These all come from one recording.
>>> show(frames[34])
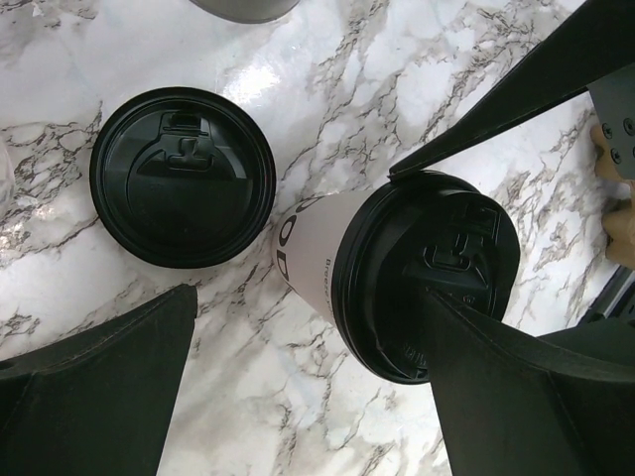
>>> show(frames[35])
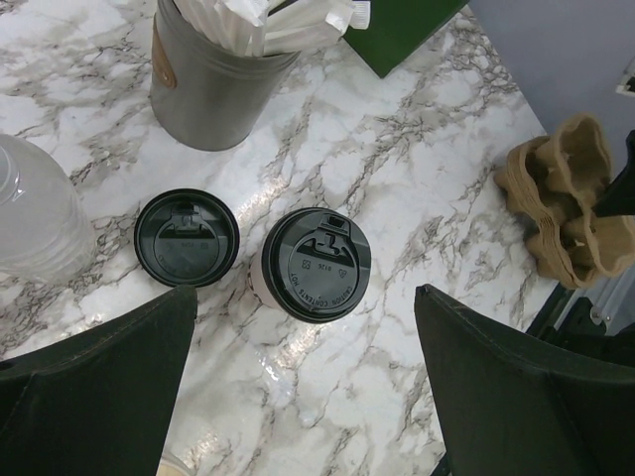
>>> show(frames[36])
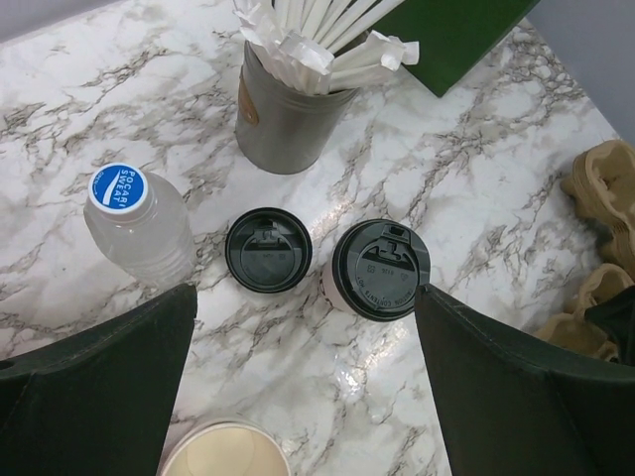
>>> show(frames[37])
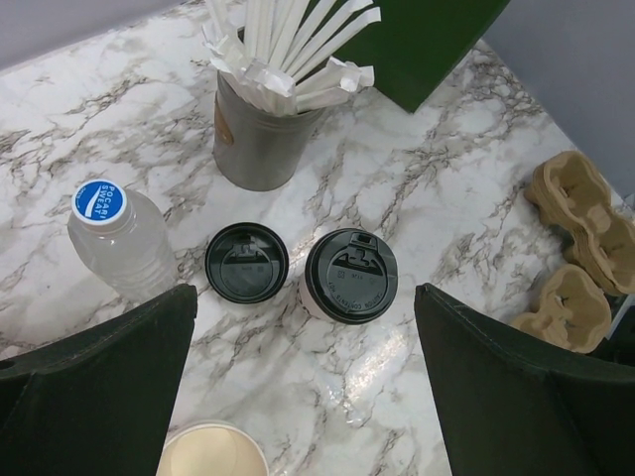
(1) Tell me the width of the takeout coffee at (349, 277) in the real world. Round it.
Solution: Maybe 0.09 m.
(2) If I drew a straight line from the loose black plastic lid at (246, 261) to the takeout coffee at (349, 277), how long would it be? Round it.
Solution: I get 0.14 m.
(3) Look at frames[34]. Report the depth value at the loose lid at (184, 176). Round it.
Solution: It's roughly 0.21 m from the lens.
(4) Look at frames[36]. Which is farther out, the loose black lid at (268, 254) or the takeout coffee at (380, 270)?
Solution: Probably the loose black lid.
